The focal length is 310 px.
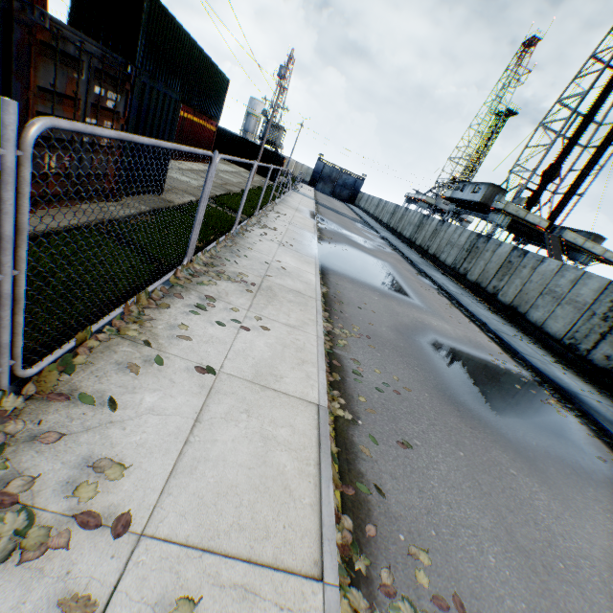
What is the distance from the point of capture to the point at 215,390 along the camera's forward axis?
3488mm

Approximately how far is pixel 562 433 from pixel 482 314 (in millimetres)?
8299

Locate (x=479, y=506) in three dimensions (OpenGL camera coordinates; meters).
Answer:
(2.15, -2.48, -3.81)

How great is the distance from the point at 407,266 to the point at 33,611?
20.2m

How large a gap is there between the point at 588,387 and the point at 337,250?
35.3ft

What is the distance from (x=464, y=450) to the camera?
4.70 metres

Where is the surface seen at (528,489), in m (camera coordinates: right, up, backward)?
(3.24, -2.68, -4.48)

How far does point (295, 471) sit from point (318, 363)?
203 centimetres

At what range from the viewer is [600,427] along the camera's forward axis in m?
7.61

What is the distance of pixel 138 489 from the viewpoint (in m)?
2.30

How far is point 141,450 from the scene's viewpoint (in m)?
2.56

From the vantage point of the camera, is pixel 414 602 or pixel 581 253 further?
pixel 581 253

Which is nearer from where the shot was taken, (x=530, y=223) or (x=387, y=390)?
(x=387, y=390)

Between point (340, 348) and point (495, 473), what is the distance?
3.09 meters

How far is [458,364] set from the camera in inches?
310

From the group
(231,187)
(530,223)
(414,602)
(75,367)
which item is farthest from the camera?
(530,223)

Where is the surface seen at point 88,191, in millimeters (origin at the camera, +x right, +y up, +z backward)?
(-4777, 2530, -6719)

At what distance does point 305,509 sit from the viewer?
268 centimetres

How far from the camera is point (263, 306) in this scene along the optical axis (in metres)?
5.89

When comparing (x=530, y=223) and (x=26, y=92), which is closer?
(x=26, y=92)

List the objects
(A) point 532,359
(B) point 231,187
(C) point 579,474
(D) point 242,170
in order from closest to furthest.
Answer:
(C) point 579,474 → (A) point 532,359 → (B) point 231,187 → (D) point 242,170

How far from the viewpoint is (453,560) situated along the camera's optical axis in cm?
303

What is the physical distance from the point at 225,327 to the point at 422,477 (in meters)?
3.38
